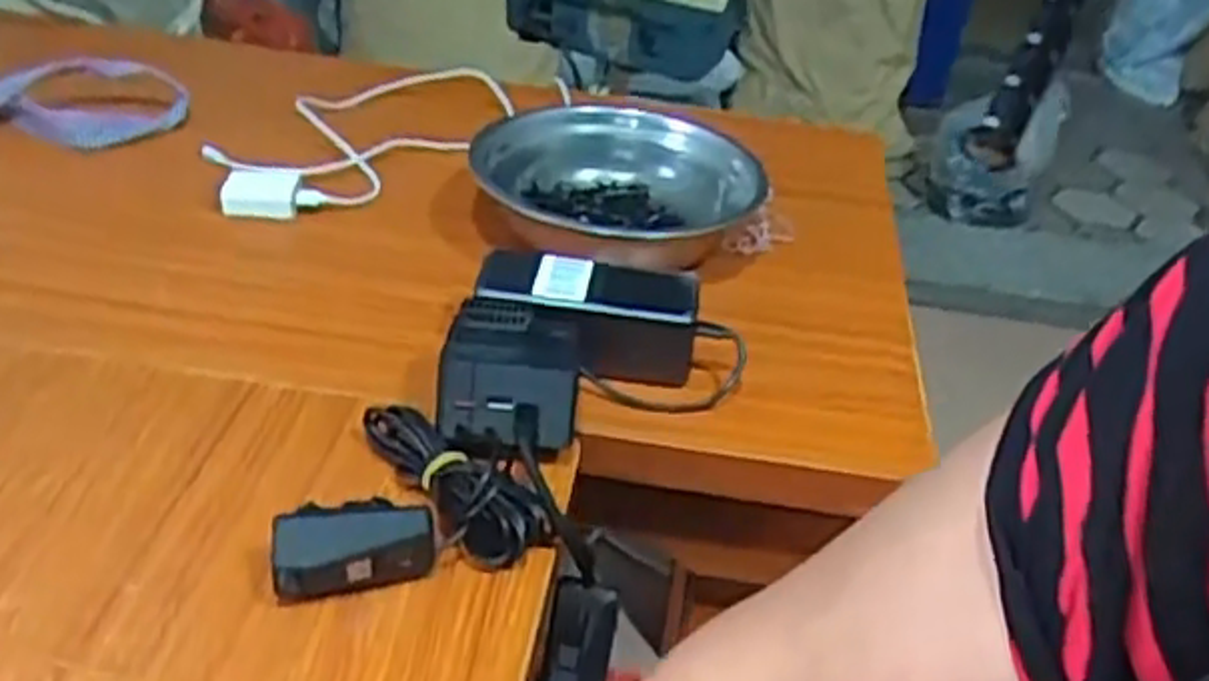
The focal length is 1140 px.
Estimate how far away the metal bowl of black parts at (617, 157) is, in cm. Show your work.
Opposite edges: (467, 157), (768, 187)
Real size ~ 21.6 cm
Size in pixels = sqrt((768 - 467)**2 + (187 - 157)**2) = 302 px
Depth = focal length * real size / size in pixels = 1140 * 21.6 / 302 = 81.5 cm
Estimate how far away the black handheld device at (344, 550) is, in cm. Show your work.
Opposite edges: (271, 558), (435, 529)
Real size ~ 7.5 cm
Size in pixels = sqrt((435 - 271)**2 + (558 - 529)**2) = 167 px
Depth = focal length * real size / size in pixels = 1140 * 7.5 / 167 = 51.2 cm
